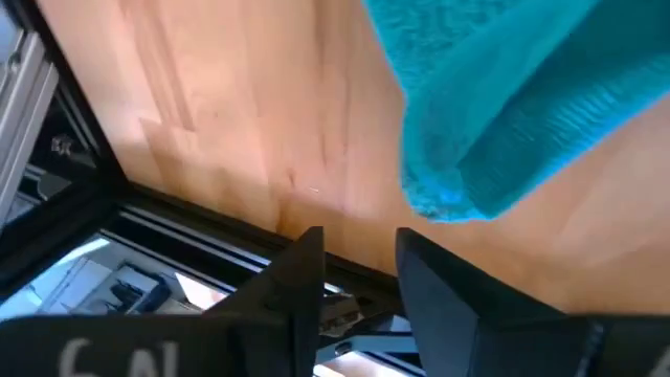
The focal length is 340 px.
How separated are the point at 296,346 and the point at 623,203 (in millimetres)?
125

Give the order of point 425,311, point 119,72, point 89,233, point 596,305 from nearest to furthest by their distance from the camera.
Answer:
point 425,311 < point 596,305 < point 119,72 < point 89,233

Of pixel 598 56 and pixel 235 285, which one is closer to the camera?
pixel 598 56

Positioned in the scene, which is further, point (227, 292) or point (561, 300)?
point (227, 292)

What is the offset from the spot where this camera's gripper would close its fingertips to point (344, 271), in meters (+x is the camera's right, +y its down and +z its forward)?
(-0.004, 0.030, 0.090)

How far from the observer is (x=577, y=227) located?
131mm

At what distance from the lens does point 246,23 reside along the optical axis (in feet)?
0.453

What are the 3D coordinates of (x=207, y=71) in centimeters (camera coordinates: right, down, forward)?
(-6.0, -5.6, 16.2)

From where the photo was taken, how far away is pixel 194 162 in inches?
8.28

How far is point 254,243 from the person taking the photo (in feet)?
0.710

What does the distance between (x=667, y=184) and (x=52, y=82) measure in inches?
12.13

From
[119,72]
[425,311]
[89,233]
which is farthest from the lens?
[89,233]

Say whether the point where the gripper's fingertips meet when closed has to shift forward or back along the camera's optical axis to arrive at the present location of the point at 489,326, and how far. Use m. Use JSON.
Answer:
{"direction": "back", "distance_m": 0.052}

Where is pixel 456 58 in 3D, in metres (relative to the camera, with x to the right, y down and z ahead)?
(0.037, -0.039, 0.102)

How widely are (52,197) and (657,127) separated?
0.317 metres

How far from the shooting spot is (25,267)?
8.28 inches

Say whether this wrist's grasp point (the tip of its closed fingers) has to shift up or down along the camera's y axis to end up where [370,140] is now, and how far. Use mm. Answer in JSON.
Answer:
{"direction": "up", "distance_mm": 39}

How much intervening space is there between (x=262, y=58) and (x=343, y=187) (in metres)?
0.070

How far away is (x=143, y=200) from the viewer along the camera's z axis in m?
0.247

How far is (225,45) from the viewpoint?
0.489 feet

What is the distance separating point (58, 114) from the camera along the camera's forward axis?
22.6cm

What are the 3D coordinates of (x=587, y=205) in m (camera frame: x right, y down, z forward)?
(0.094, 0.006, 0.124)

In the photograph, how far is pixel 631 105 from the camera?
0.091 meters

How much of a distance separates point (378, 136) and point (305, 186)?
5.5cm

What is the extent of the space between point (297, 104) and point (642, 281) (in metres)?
0.158

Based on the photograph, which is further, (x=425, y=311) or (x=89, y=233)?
(x=89, y=233)

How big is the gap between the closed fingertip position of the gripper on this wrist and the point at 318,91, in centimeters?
7.0
